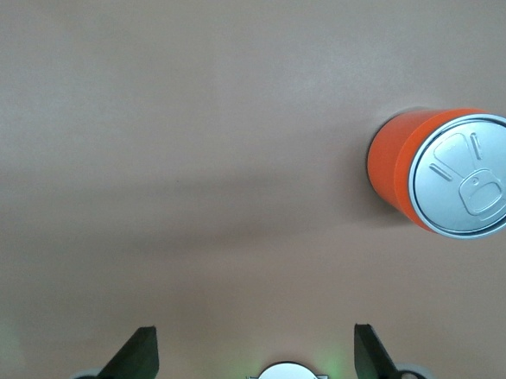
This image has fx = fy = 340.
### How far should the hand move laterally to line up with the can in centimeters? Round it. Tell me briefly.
Around 24cm to the right.

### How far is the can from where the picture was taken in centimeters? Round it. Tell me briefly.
Roughly 42cm.

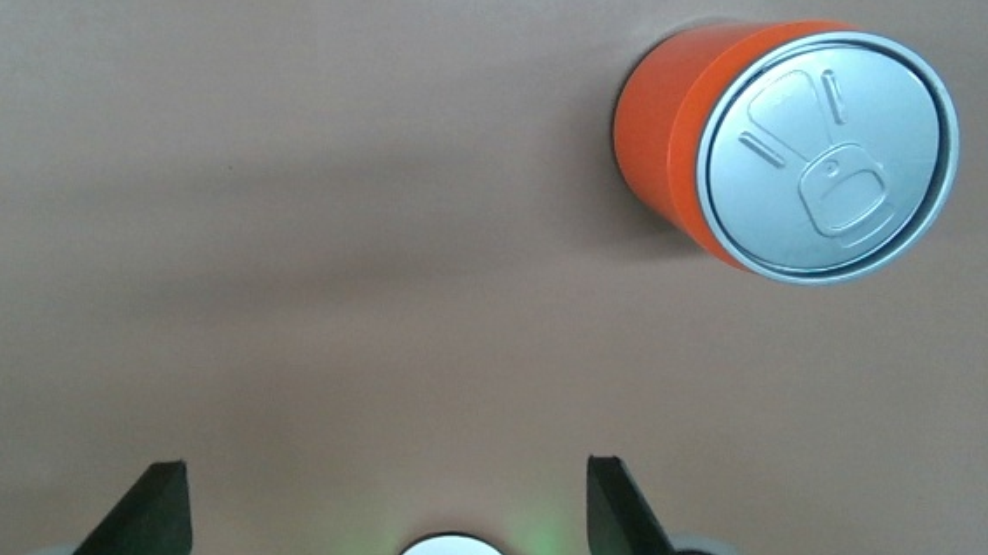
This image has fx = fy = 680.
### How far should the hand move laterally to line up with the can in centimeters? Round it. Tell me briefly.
Around 24cm to the right.

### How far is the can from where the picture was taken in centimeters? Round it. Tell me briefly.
Roughly 42cm.

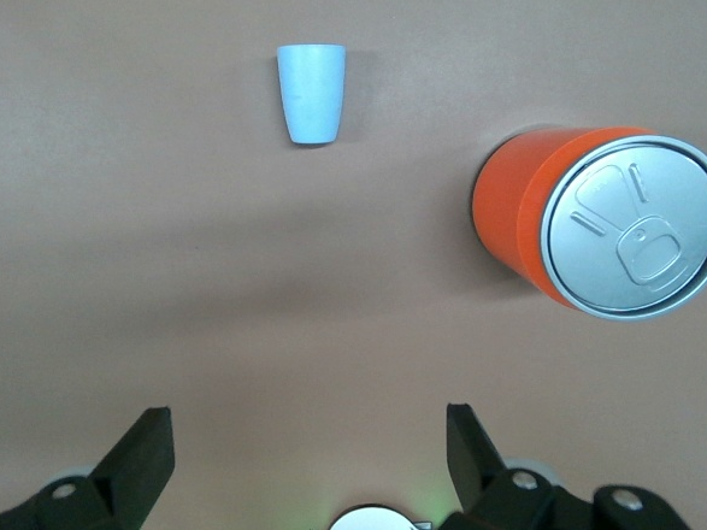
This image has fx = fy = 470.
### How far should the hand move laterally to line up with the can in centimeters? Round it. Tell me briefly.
Around 24cm to the right.

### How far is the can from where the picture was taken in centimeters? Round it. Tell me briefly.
Roughly 39cm.

